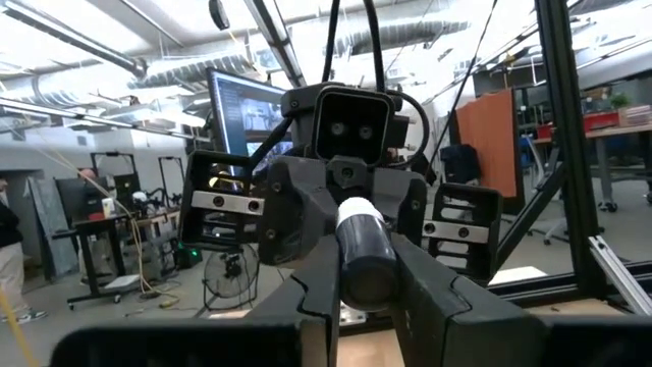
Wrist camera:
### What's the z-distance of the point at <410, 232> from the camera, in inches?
7.2 in

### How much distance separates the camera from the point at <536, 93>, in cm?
475.4 cm

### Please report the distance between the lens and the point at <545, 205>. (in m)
0.553 m

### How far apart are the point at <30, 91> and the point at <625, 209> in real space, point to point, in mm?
7664 mm

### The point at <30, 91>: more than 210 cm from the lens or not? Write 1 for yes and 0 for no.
1

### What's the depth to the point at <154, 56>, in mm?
4412 mm

